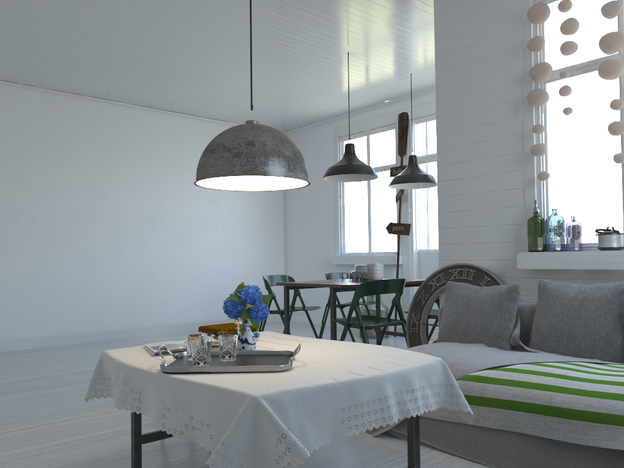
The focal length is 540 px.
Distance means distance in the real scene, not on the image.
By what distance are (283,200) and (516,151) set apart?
6.48m

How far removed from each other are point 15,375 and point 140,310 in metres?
2.92

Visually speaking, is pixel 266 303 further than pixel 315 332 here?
No

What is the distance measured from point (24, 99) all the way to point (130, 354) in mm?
6231

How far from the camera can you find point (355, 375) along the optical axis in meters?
2.26

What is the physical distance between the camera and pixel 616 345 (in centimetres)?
338

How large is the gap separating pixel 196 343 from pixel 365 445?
1.62m

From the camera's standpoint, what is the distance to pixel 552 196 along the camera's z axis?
14.4ft

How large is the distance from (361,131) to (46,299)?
5491 millimetres

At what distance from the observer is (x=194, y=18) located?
5.62m

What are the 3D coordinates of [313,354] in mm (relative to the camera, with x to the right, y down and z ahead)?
(6, 609, 2742)

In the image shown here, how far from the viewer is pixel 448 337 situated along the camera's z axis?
418 centimetres

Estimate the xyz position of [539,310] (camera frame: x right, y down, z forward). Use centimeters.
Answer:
(160, 54, 383)

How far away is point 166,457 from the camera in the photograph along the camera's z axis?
3282 mm

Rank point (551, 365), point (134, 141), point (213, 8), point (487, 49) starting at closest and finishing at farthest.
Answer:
1. point (551, 365)
2. point (487, 49)
3. point (213, 8)
4. point (134, 141)

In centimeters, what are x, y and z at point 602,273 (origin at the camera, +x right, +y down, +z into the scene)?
(214, 29, 401)

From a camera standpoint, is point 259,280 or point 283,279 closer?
point 283,279

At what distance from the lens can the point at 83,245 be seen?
318 inches

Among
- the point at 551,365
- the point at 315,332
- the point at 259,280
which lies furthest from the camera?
the point at 259,280

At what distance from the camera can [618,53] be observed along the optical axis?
4.03 meters

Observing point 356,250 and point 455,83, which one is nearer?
point 455,83

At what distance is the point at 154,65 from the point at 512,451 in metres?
6.06

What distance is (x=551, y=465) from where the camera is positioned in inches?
110
